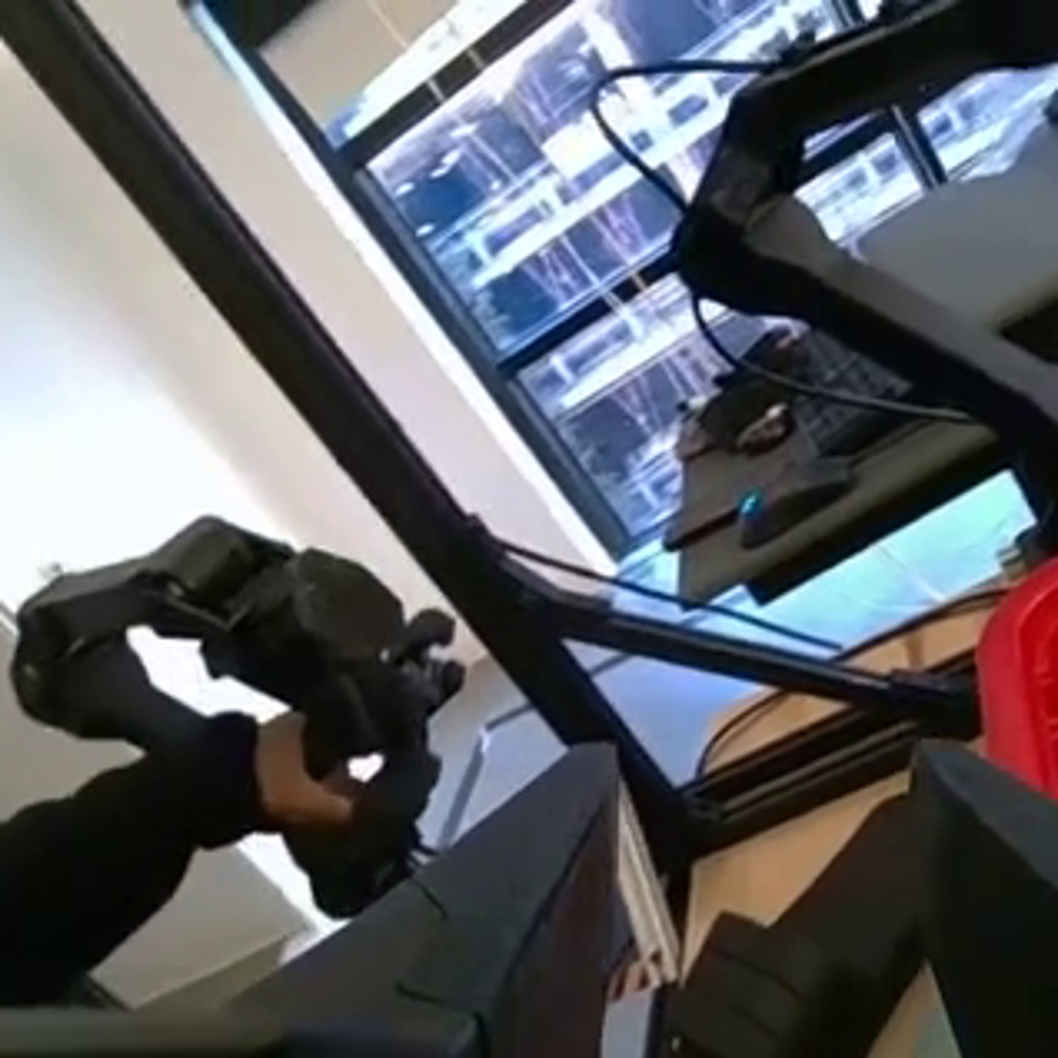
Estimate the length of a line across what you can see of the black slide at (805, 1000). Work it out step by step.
Real size ≈ 10.5 cm
Opposite edges: (707, 941), (872, 1041)
Size in the image = √((872 - 707)² + (1041 - 941)²) = 193 px
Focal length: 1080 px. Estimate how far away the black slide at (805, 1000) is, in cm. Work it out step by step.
Depth = focal length · real size / size in the image = 1080 · 10.5 / 193 = 58.8 cm
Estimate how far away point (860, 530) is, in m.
0.976
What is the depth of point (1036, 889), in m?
0.076
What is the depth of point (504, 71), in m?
3.309
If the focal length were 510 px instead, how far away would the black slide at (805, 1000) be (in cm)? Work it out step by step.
Depth = focal length · real size / size in the image = 510 · 10.5 / 193 = 27.7 cm
